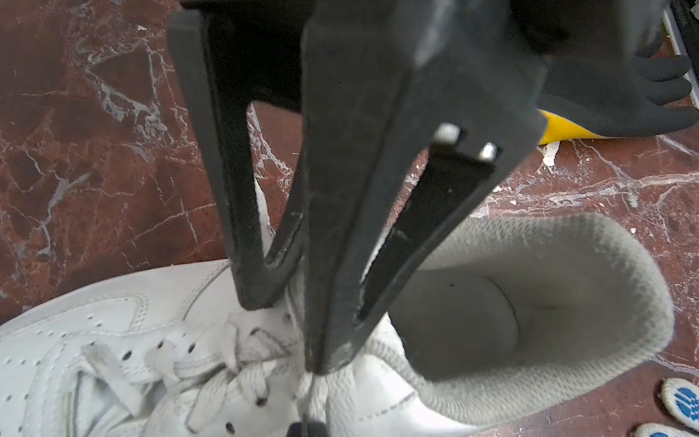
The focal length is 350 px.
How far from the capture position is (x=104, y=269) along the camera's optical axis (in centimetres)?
18.6

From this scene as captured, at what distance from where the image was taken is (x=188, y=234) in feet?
0.674

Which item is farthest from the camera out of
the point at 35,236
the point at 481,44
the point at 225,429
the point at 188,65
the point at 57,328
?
the point at 35,236

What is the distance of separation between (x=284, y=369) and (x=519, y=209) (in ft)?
0.734

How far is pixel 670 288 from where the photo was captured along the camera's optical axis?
0.916 feet

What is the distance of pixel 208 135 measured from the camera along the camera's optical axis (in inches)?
3.46

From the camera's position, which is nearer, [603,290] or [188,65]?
[188,65]

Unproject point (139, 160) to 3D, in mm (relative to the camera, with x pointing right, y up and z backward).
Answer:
(-133, 34, -214)

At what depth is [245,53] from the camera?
0.086 meters

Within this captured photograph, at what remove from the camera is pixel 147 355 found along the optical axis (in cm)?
11.9

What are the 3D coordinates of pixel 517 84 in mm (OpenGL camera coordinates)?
(31, 23, -73)

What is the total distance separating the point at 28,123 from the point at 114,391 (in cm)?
18.8

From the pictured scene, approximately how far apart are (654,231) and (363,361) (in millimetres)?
295

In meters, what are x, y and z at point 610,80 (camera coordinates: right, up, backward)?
(0.189, 0.094, -0.292)

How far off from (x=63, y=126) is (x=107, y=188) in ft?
0.167

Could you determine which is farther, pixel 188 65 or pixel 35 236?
pixel 35 236

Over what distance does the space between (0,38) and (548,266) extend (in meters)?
0.341

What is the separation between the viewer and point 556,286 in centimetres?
14.5

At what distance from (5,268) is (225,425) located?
0.551 ft

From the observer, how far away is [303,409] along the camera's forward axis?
3.85 inches

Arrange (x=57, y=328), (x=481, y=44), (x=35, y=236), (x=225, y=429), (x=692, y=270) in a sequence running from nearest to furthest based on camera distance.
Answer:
(x=481, y=44), (x=225, y=429), (x=57, y=328), (x=35, y=236), (x=692, y=270)

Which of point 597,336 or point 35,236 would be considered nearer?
point 597,336

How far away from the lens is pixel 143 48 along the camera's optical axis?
24.2cm
